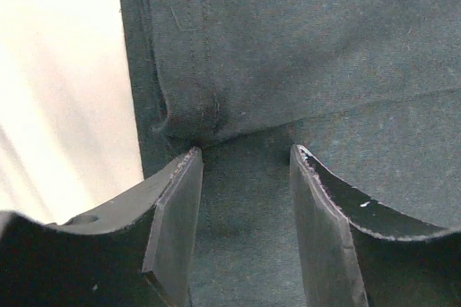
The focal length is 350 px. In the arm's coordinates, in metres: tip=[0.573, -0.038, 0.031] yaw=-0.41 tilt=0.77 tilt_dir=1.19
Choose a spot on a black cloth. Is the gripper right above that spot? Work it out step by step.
Black cloth: at (348, 28)
Spot straight below the gripper: (244, 153)
Gap right in the picture ≈ 0.043 m
Gap up in the picture ≈ 0.052 m
Picture right, in the arm's axes = (cos(yaw), sin(yaw)) = (cos(-0.41), sin(-0.41)) = (0.917, -0.399)
Picture up, in the arm's axes = (-sin(yaw), cos(yaw)) = (0.399, 0.917)
Move = gap right * picture right + gap up * picture up = 0.043 * (0.917, -0.399) + 0.052 * (0.399, 0.917) = (0.060, 0.031) m
Goal = tip + move = (0.573, -0.038) + (0.060, 0.031) = (0.633, -0.007) m
Distance to move = sqrt(0.060^2 + 0.031^2) = 0.068 m
Lined up (within 0.02 m)? 0.068 >= 0.02, so no
